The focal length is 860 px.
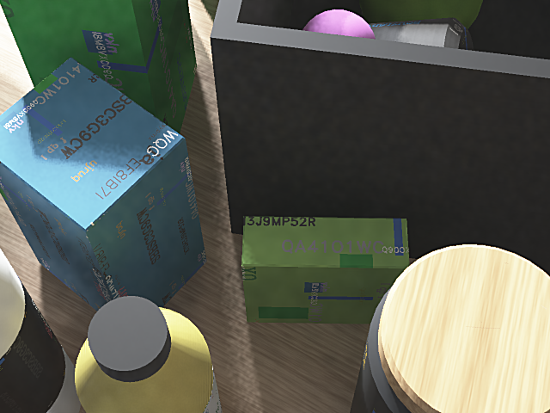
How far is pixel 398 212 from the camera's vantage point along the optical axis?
1.466 ft

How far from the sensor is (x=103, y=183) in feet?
1.206

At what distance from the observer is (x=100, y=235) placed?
0.369 meters

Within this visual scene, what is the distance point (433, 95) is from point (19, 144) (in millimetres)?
181

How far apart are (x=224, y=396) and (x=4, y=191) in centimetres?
15.3

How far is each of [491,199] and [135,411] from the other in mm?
201

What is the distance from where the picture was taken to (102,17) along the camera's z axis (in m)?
0.401

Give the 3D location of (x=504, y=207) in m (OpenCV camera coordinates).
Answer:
(0.114, 0.001, 0.426)

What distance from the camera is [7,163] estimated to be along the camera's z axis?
0.373m

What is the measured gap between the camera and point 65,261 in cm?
43.1

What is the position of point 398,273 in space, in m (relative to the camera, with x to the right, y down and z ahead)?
(0.059, 0.032, 0.411)

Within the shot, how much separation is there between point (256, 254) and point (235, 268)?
0.257ft

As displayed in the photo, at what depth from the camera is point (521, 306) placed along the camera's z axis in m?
0.313

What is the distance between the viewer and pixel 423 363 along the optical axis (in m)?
0.302

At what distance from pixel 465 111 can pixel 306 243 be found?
100 millimetres

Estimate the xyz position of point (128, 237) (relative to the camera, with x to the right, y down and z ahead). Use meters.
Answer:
(-0.067, 0.014, 0.391)

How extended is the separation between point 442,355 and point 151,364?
0.107 m

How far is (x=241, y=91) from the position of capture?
378 millimetres
